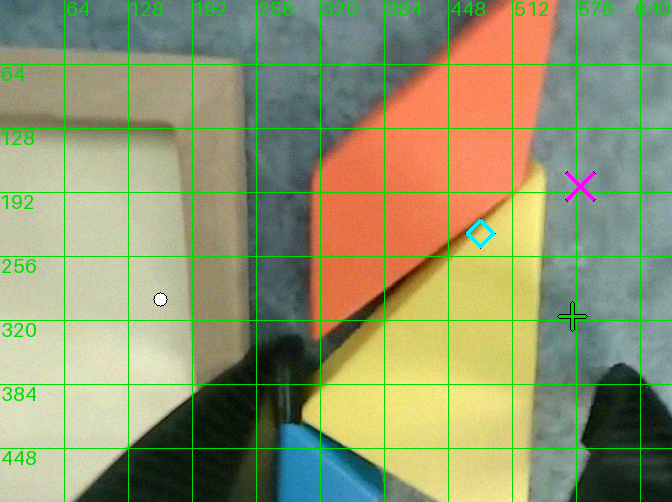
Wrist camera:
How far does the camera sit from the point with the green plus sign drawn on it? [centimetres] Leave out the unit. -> 11.0
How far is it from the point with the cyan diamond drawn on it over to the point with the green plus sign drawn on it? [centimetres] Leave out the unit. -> 3.3
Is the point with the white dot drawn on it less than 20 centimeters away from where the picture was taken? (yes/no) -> Yes
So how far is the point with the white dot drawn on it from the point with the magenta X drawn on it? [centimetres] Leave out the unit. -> 8.4
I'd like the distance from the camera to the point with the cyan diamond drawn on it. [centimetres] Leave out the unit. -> 9.3
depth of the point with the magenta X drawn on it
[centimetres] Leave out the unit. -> 9.8
